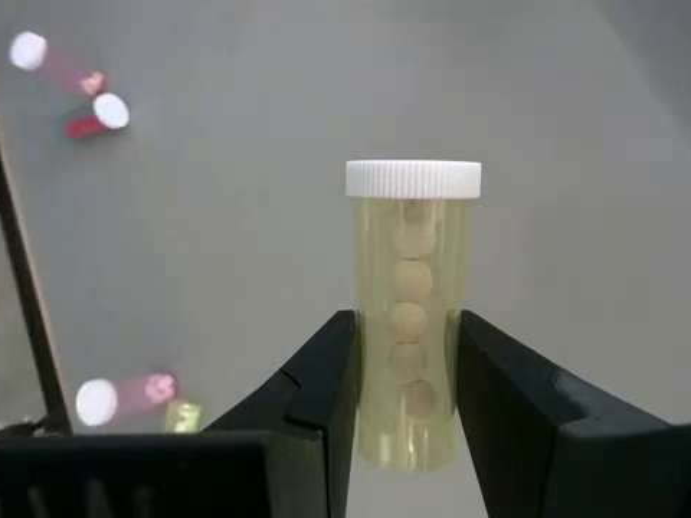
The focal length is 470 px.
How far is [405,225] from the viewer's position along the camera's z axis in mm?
89

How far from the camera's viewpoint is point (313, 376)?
7.3 cm

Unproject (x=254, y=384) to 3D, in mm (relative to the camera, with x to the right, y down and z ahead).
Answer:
(-61, 84, 316)

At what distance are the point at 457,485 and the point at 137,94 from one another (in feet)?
1.214

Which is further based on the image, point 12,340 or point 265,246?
point 12,340

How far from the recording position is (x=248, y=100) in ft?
1.121

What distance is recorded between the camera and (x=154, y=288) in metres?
0.357

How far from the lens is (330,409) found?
63 mm

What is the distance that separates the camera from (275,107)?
33.2 centimetres

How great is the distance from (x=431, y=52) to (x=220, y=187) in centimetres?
17.2

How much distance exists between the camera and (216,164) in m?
0.346

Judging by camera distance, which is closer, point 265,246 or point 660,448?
point 660,448

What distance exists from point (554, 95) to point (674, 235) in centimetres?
10.1

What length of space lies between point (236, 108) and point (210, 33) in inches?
2.71

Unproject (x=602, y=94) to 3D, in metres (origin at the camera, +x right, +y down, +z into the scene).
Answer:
(0.144, -0.092, 0.252)

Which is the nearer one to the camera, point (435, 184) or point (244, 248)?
point (435, 184)

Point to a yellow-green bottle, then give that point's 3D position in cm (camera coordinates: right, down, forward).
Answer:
(408, 311), at (1.3, 1.0, 9.3)

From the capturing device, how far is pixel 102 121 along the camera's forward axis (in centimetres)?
36.7
